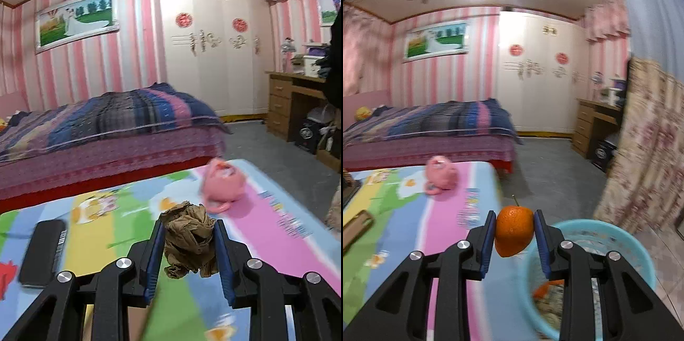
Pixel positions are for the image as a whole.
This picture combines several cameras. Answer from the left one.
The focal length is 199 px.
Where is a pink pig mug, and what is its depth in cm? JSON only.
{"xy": [222, 185], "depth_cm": 34.9}
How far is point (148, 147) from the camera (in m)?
1.054
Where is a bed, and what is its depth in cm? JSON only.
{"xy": [98, 140], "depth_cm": 96.6}
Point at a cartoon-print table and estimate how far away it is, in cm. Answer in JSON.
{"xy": [269, 237], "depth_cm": 29.4}
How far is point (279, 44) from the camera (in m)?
2.129
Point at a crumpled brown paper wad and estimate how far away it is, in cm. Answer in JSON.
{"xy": [190, 240], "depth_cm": 10.4}
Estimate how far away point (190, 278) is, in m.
0.247
